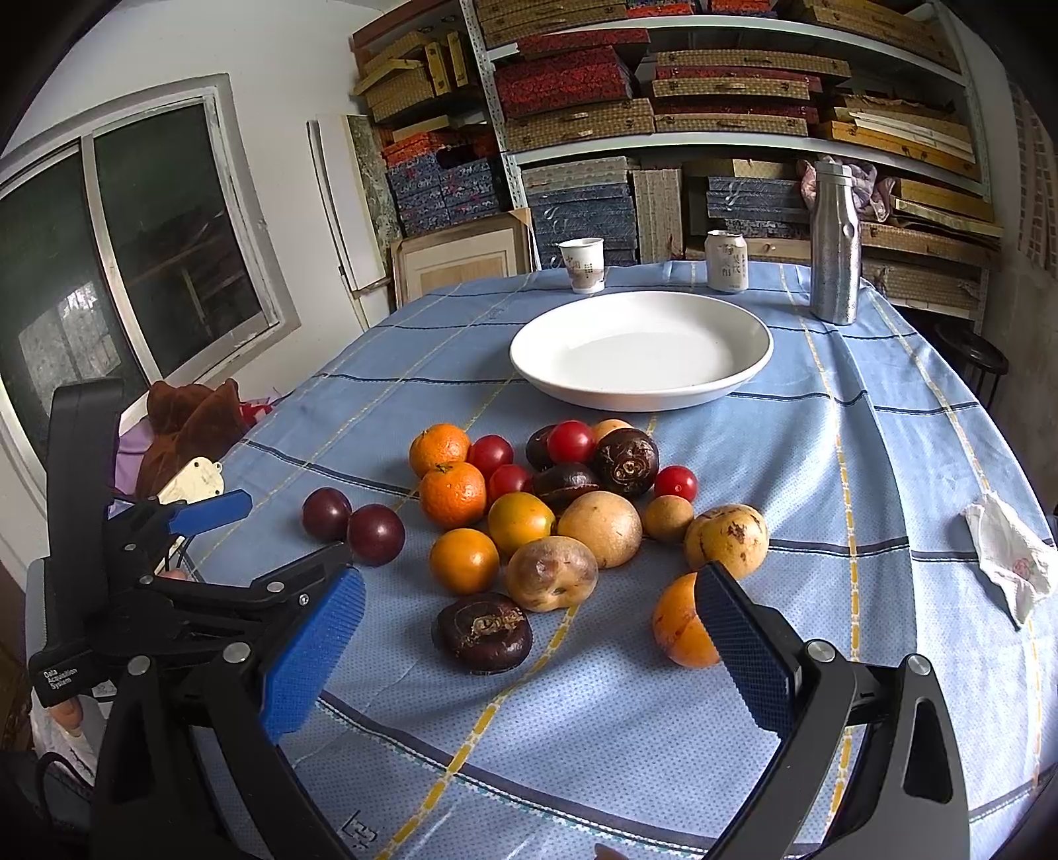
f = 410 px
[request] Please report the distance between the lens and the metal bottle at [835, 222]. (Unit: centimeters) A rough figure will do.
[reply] Roughly 33 centimeters
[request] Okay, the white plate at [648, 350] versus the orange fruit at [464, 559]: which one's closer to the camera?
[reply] The orange fruit
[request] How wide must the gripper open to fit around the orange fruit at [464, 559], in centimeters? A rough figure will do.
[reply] Roughly 4 centimeters
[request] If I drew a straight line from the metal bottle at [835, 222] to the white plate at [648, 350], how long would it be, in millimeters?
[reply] Roughly 305 millimeters
